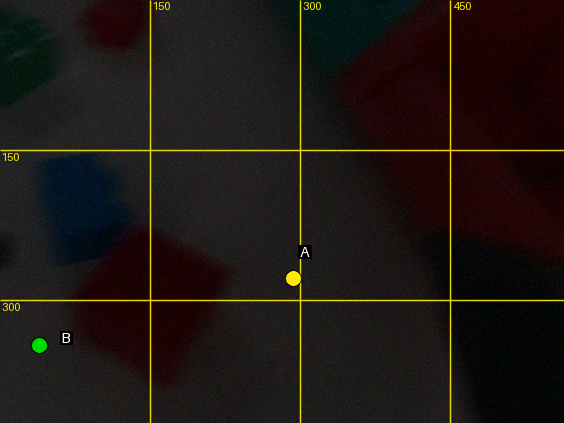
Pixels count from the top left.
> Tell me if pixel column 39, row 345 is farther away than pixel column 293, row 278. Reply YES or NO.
NO
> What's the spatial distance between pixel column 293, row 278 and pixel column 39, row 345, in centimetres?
around 7.9 cm
